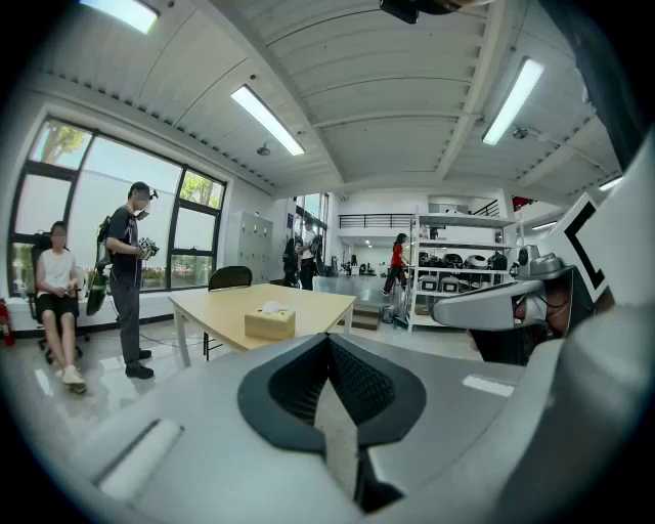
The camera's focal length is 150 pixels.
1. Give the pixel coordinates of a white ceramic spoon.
not in the image
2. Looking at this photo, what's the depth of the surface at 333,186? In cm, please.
308 centimeters
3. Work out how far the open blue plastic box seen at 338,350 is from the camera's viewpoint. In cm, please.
can't see any open blue plastic box
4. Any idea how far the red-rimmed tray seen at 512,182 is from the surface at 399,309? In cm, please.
not in frame
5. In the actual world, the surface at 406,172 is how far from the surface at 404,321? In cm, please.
275 centimeters
